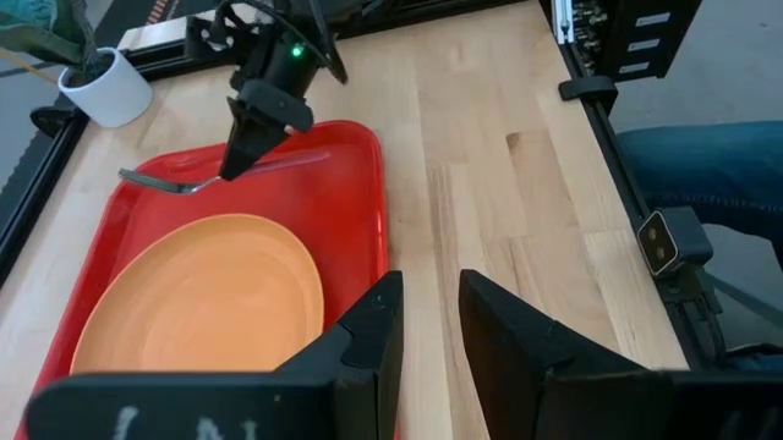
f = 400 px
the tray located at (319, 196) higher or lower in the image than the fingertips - Higher
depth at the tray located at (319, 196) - 457 mm
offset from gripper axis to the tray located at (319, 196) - Left by 98 mm and down by 70 mm
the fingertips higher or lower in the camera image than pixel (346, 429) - Higher
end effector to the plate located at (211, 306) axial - 256 mm
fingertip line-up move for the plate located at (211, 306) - Left by 201 mm and down by 163 mm
